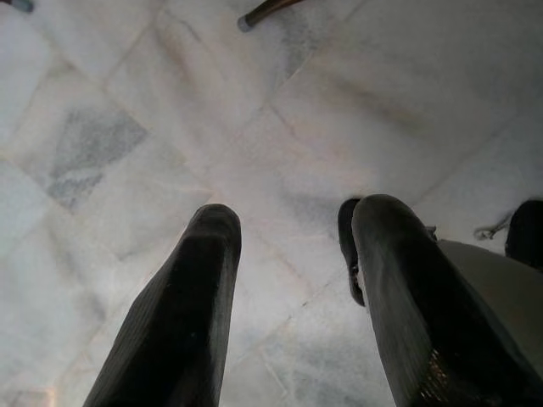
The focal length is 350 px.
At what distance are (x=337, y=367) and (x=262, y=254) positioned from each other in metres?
0.262

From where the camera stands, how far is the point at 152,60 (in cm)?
66.5

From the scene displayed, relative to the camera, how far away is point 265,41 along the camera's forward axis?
2.058ft

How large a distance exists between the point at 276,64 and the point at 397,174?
0.299m

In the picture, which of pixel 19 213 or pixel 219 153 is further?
pixel 19 213

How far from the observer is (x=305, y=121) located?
0.629 m

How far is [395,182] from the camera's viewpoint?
2.016ft

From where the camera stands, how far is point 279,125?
0.637 metres

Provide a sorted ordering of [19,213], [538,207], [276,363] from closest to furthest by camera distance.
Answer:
1. [538,207]
2. [276,363]
3. [19,213]

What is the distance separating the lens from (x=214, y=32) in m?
0.641

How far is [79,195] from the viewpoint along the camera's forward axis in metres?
0.715

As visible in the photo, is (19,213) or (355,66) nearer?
(355,66)

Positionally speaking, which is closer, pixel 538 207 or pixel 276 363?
pixel 538 207

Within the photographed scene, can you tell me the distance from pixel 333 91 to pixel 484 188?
317 millimetres

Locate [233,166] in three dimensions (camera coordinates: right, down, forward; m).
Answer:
(-0.073, -0.073, 0.657)

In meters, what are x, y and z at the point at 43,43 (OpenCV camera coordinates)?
(-0.471, -0.333, 0.699)

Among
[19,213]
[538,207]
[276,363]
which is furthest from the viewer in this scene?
[19,213]

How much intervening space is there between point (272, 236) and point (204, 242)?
586mm

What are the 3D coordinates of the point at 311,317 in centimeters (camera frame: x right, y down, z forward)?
(7.7, 21.8, 65.6)

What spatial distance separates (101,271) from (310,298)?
0.443 m

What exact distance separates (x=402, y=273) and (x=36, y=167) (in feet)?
2.794

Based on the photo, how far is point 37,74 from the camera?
2.319 ft

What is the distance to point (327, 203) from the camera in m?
0.636
